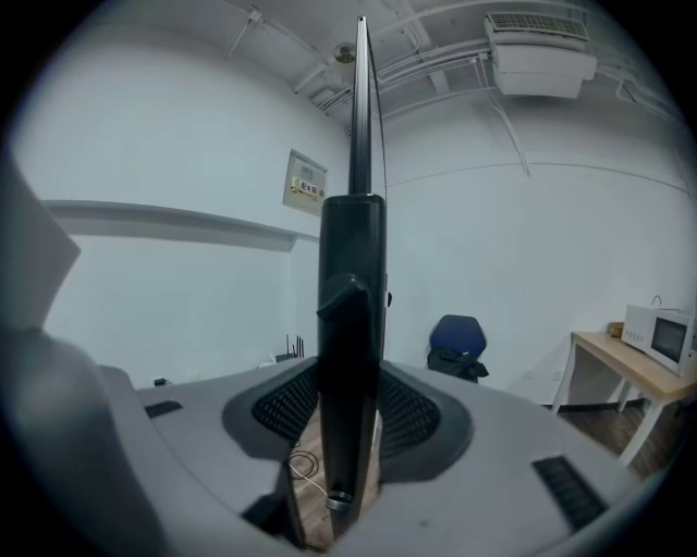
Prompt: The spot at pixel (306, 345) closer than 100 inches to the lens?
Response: yes

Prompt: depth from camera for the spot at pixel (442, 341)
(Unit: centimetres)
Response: 119.1 centimetres

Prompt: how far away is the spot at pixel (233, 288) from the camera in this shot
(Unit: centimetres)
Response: 105.2 centimetres

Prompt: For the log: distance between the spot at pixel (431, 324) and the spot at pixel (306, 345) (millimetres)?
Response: 1209 millimetres

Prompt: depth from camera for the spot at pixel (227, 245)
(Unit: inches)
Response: 39.4 inches

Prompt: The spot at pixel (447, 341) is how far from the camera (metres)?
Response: 1.170 metres

